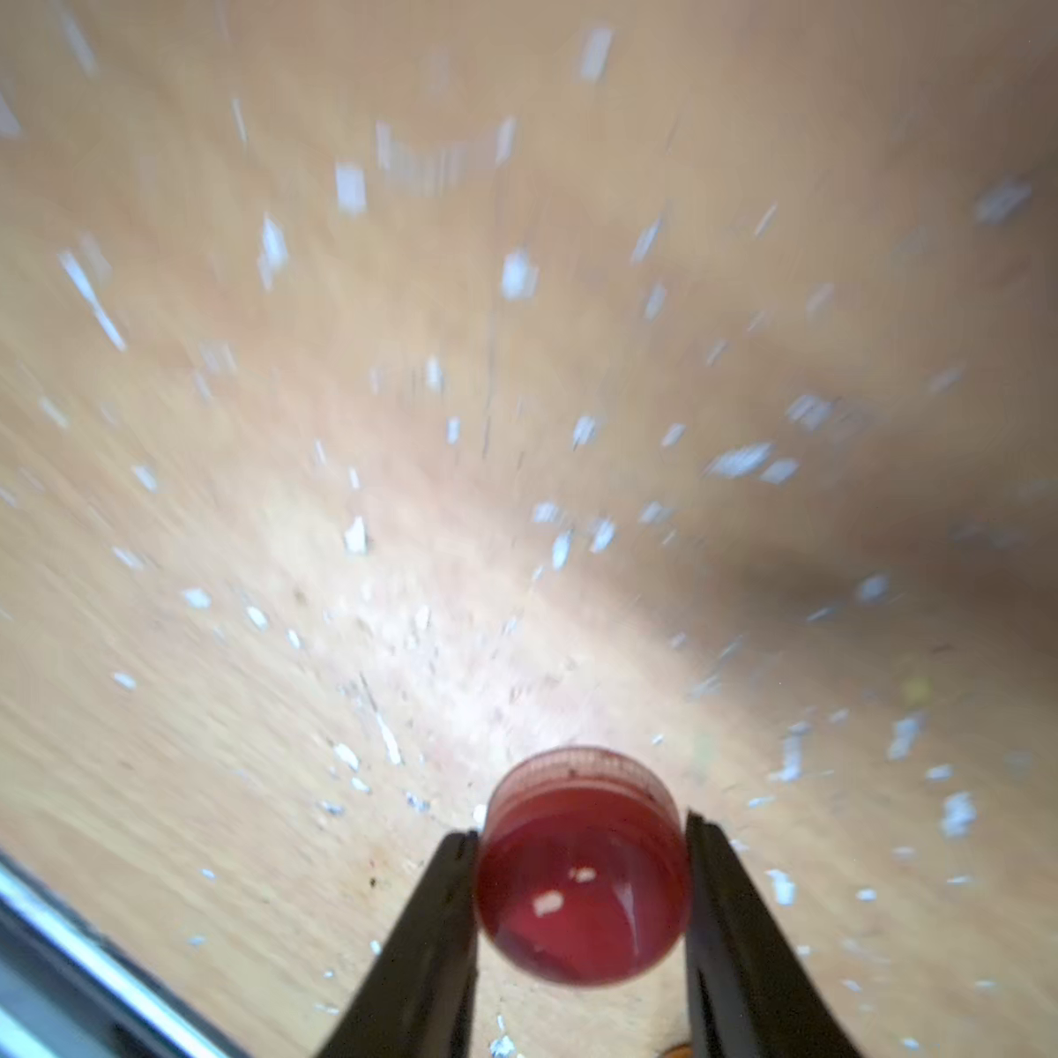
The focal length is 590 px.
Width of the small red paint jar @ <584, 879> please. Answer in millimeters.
Around 29 mm across.

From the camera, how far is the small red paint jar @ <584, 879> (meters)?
Roughly 0.08 m.

